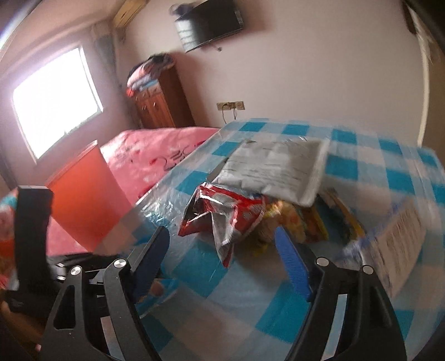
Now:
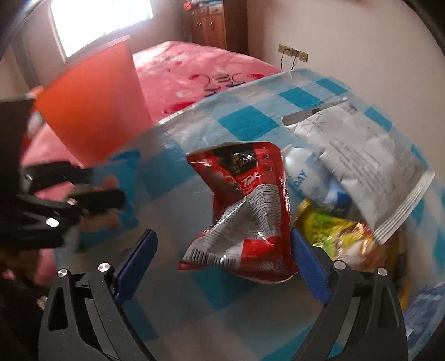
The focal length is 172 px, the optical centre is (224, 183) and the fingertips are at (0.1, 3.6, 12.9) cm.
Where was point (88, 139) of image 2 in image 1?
[88, 227]
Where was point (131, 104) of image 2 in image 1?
[114, 196]
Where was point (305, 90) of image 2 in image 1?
[231, 140]
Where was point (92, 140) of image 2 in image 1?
[92, 227]
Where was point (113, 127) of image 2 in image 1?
[105, 215]
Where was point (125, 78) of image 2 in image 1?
[104, 176]
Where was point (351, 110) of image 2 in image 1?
[250, 144]
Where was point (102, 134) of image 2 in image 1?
[98, 221]
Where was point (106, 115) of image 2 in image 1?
[98, 206]
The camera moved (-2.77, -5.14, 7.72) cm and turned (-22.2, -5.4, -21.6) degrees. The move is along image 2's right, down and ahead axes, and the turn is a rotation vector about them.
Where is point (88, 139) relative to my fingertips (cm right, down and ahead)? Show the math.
Same point in image 1: (88, 227)
Lens distortion: too large to triangulate
Estimated depth ≈ 20.0 cm
Right of the camera ≈ -21.4 cm
Down from the camera ≈ -7.0 cm
From the fingertips = (right, down, depth) − fingertips = (-21.4, -7.0, 20.0) − (0.1, 3.6, 12.9) = (-21.5, -10.6, 7.1) cm
Between the fingers? no
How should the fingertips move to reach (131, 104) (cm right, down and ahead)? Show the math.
Same point in image 1: (114, 196)
Lens distortion: too large to triangulate
Estimated depth ≈ 23.3 cm
Right of the camera ≈ -15.5 cm
Down from the camera ≈ -13.3 cm
From the fingertips = (right, down, depth) − fingertips = (-15.5, -13.3, 23.3) − (0.1, 3.6, 12.9) = (-15.6, -16.9, 10.4) cm
Between the fingers? no
